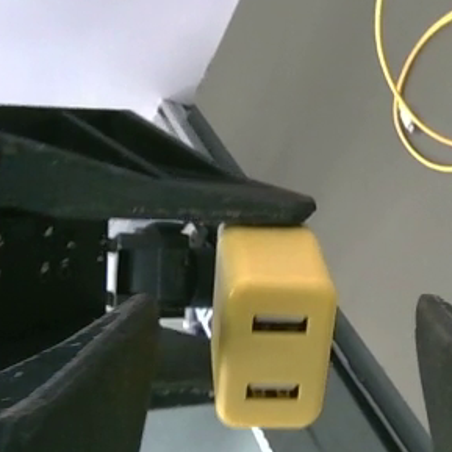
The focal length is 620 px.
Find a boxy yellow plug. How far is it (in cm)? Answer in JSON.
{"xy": [276, 294], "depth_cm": 13.6}
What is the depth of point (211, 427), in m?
0.66
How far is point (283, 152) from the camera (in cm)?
61.9
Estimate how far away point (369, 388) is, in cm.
51.2
